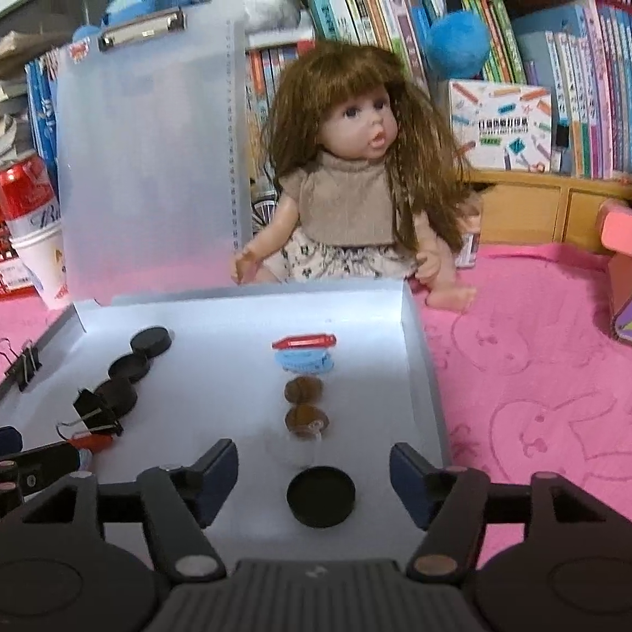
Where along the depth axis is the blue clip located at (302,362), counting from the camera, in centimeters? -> 27 centimeters
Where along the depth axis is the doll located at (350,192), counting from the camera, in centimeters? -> 33 centimeters
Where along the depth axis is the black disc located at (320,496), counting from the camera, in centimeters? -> 19 centimeters
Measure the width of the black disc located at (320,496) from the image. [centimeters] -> 3 centimeters
